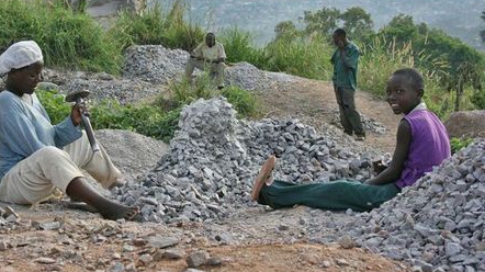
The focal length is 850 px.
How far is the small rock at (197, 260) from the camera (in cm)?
310.5
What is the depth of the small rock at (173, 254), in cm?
322.3
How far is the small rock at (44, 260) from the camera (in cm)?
316.8
